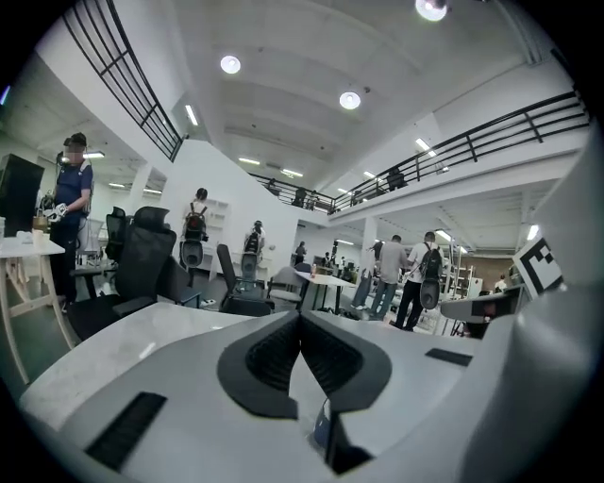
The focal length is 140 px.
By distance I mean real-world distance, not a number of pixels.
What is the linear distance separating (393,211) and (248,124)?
5.835 m

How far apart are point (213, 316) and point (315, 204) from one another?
5.100 m

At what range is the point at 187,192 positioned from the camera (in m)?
2.824

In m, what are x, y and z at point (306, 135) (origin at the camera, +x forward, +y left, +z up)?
(4.660, -0.285, 4.087)

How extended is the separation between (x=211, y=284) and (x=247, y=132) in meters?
5.843

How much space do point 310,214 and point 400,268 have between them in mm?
3429

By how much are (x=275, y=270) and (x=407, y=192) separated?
3.324 metres

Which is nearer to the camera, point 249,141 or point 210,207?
point 210,207

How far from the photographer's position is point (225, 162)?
10.216 feet

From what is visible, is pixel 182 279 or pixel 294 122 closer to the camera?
pixel 182 279

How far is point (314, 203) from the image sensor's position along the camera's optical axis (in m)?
5.139

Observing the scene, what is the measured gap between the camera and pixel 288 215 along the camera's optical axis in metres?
3.608

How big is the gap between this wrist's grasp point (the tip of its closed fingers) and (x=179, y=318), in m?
0.555

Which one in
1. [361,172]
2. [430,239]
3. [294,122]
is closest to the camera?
[430,239]

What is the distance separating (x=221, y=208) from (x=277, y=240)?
5.114 feet

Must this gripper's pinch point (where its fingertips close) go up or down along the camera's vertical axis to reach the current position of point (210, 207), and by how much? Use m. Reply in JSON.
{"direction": "up", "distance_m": 0.892}

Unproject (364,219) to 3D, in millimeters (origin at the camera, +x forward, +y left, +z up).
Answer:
(3646, -1798, 634)

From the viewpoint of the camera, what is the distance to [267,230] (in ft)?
11.209

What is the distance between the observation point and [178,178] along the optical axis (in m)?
2.755

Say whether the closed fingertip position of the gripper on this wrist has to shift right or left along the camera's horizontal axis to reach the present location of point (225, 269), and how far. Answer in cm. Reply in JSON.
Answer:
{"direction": "left", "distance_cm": 52.7}

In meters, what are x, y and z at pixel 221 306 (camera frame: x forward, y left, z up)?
(1.011, 0.624, -0.514)

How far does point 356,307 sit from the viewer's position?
2.865 meters

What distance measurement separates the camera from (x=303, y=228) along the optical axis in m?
5.145

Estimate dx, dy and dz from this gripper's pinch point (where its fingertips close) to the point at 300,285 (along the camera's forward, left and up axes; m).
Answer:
(1.899, -0.018, -0.569)

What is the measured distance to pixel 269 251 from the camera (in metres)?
3.409

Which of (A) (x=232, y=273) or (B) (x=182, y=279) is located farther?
(A) (x=232, y=273)

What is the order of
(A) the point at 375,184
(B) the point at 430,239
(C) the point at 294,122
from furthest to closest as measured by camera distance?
(C) the point at 294,122 → (A) the point at 375,184 → (B) the point at 430,239
